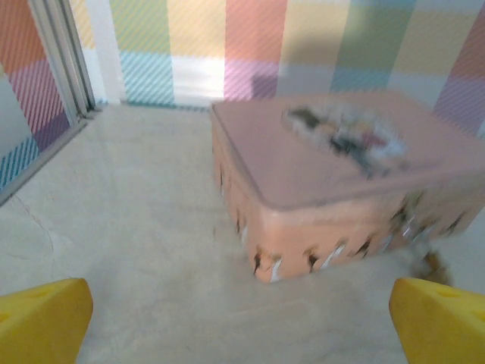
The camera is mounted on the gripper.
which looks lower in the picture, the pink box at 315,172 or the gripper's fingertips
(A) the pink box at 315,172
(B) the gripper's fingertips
B
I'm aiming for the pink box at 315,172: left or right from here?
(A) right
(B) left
A
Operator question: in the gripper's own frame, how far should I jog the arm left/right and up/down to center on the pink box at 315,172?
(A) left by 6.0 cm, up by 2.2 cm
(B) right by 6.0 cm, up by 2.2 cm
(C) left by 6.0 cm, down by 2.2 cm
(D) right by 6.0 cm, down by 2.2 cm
D
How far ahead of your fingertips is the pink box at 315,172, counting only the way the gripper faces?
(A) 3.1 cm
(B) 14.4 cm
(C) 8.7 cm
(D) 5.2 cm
B
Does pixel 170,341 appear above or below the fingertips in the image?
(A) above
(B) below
B
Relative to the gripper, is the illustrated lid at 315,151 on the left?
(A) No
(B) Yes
A
